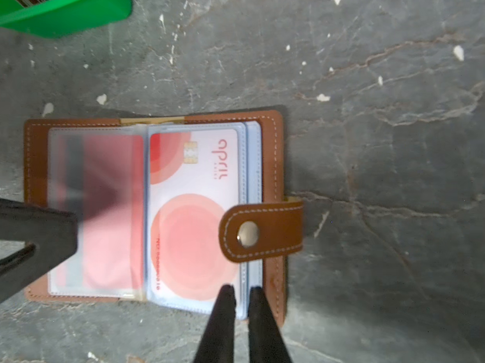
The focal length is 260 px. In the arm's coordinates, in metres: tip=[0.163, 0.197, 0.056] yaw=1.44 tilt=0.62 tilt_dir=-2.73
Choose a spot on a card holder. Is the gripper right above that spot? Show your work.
Card holder: at (34, 157)
Going straight down, the gripper lands at: (267, 259)
Error right in the image ≈ -0.140 m
Error up in the image ≈ 0.049 m
Image right, in the arm's axes = (cos(yaw), sin(yaw)) = (cos(1.44), sin(1.44)) = (0.130, 0.991)
Image up, in the arm's axes = (-sin(yaw), cos(yaw)) = (-0.991, 0.130)
Move = error right × image right + error up × image up = -0.140 × (0.130, 0.991) + 0.049 × (-0.991, 0.130) = (-0.067, -0.132) m
New position = tip + move = (0.163, 0.197) + (-0.067, -0.132) = (0.096, 0.065) m
Length of the move = √((-0.067)² + (-0.132)²) = 0.148 m
Lined up (within 0.02 m)? 0.148 ≥ 0.02, so no
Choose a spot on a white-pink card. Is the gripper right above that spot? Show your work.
White-pink card: at (192, 238)
Going straight down, the gripper lands at: (267, 259)
Error right in the image ≈ -0.041 m
Error up in the image ≈ 0.008 m
Image right, in the arm's axes = (cos(yaw), sin(yaw)) = (cos(1.44), sin(1.44)) = (0.130, 0.991)
Image up, in the arm's axes = (-sin(yaw), cos(yaw)) = (-0.991, 0.130)
Move = error right × image right + error up × image up = -0.041 × (0.130, 0.991) + 0.008 × (-0.991, 0.130) = (-0.013, -0.040) m
New position = tip + move = (0.163, 0.197) + (-0.013, -0.040) = (0.150, 0.157) m
Length of the move = √((-0.013)² + (-0.040)²) = 0.042 m
Lined up (within 0.02 m)? 0.042 ≥ 0.02, so no
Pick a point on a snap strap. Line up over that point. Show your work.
Snap strap: at (273, 230)
Going straight down, the gripper lands at: (267, 259)
Error right in the image ≈ 0.008 m
Error up in the image ≈ 0.019 m
Image right, in the arm's axes = (cos(yaw), sin(yaw)) = (cos(1.44), sin(1.44)) = (0.130, 0.991)
Image up, in the arm's axes = (-sin(yaw), cos(yaw)) = (-0.991, 0.130)
Move = error right × image right + error up × image up = 0.008 × (0.130, 0.991) + 0.019 × (-0.991, 0.130) = (-0.018, 0.010) m
New position = tip + move = (0.163, 0.197) + (-0.018, 0.010) = (0.145, 0.207) m
Length of the move = √((-0.018)² + 0.010²) = 0.021 m
Lined up before moving (within 0.02 m)? 0.021 ≥ 0.02, so no
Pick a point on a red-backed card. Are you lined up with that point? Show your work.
Red-backed card: at (110, 238)
Going straight down, the gripper lands at: (267, 259)
Error right in the image ≈ -0.093 m
Error up in the image ≈ 0.004 m
Image right, in the arm's axes = (cos(yaw), sin(yaw)) = (cos(1.44), sin(1.44)) = (0.130, 0.991)
Image up, in the arm's axes = (-sin(yaw), cos(yaw)) = (-0.991, 0.130)
Move = error right × image right + error up × image up = -0.093 × (0.130, 0.991) + 0.004 × (-0.991, 0.130) = (-0.016, -0.092) m
New position = tip + move = (0.163, 0.197) + (-0.016, -0.092) = (0.147, 0.105) m
Length of the move = √((-0.016)² + (-0.092)²) = 0.093 m
Lined up (within 0.02 m)? 0.093 ≥ 0.02, so no
